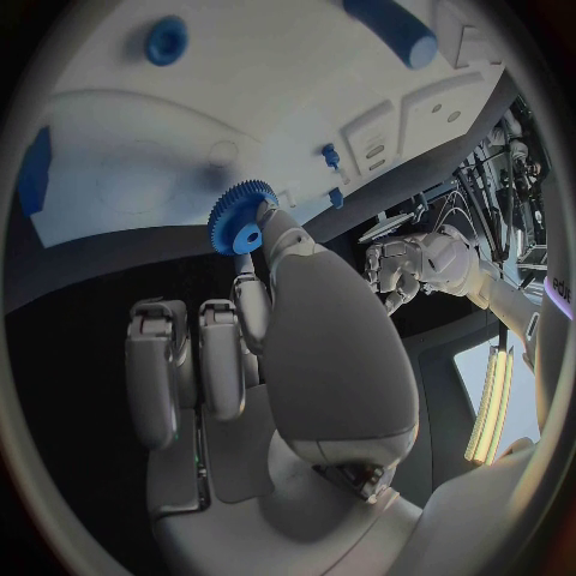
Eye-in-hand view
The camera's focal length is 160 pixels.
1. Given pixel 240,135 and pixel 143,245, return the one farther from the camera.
pixel 143,245
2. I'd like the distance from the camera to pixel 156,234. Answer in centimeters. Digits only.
15.0
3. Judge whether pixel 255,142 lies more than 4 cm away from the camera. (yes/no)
yes
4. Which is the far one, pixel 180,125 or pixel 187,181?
pixel 187,181
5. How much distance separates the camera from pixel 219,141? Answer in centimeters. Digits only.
8.6
